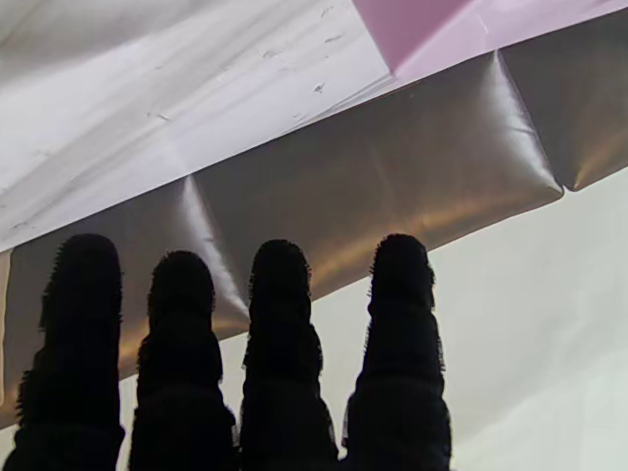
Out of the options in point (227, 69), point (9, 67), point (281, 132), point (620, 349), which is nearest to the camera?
point (9, 67)

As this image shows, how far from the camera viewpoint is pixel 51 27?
0.163 meters

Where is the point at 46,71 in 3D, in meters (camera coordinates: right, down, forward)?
(-0.119, -0.073, 0.188)

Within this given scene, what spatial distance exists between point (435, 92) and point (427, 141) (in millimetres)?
62

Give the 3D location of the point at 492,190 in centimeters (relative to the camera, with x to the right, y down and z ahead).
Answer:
(20.8, -5.4, 56.0)

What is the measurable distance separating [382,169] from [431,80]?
128 millimetres

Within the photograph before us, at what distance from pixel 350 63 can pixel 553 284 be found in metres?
0.366

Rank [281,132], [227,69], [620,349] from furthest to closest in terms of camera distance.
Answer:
1. [620,349]
2. [281,132]
3. [227,69]

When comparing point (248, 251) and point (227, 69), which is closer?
point (227, 69)

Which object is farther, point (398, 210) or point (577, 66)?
point (577, 66)

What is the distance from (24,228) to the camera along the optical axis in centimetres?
40.7

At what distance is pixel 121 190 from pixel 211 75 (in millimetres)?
223

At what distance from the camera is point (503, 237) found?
56.0cm

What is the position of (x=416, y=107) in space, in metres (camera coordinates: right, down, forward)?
(0.120, -0.153, 0.553)

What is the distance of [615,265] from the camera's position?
571 millimetres

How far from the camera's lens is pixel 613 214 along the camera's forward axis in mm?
579

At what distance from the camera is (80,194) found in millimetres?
388

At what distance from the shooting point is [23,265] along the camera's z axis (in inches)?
17.97

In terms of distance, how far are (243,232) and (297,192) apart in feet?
0.253

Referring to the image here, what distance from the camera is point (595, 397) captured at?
1.803ft

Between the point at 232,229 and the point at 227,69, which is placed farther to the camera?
the point at 232,229

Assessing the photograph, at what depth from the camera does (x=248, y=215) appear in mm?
509

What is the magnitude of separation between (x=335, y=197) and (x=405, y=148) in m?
0.103
